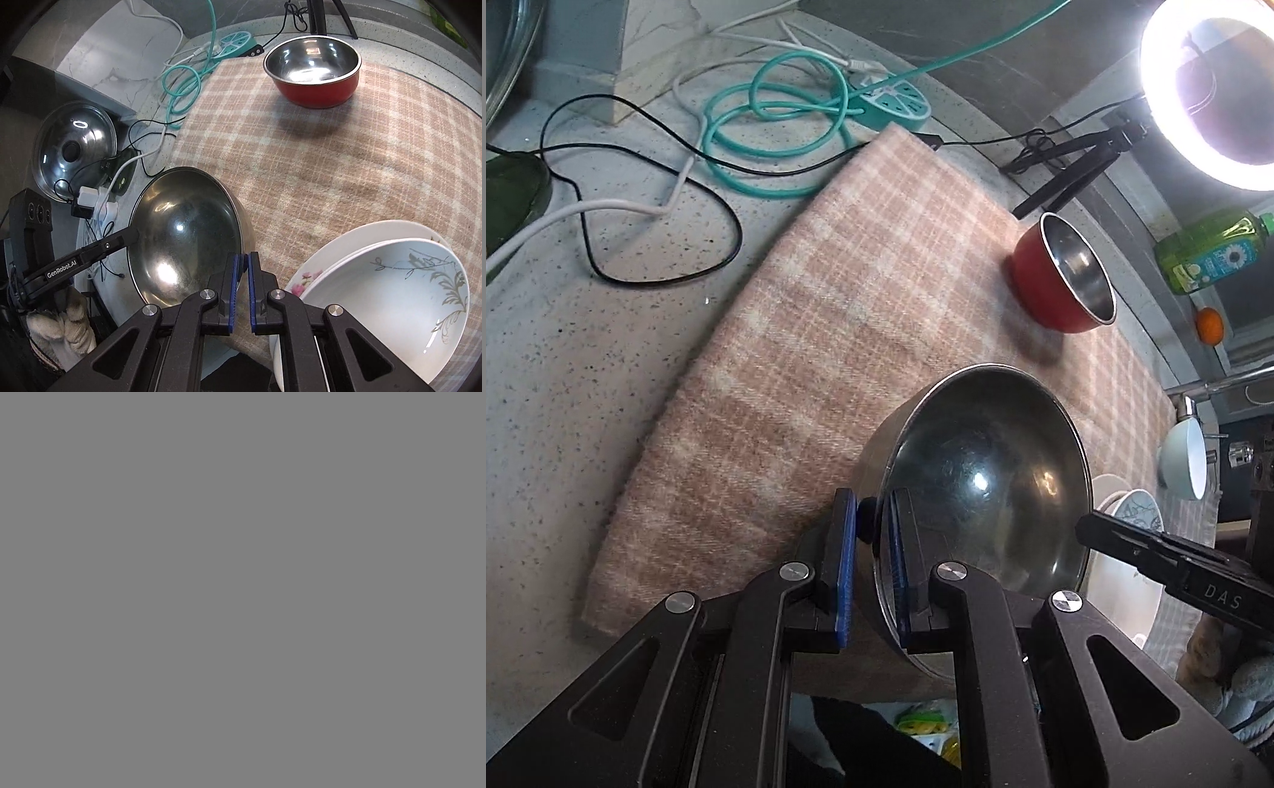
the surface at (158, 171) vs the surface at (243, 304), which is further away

The surface at (158, 171)

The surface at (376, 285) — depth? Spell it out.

Thirteen centimetres

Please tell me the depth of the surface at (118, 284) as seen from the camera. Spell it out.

Thirty-nine centimetres

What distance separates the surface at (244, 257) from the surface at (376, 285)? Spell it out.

Thirteen centimetres

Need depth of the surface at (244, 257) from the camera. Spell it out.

Thirteen centimetres

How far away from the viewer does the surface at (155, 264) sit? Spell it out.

Nineteen centimetres

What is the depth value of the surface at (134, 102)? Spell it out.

Thirty-six centimetres

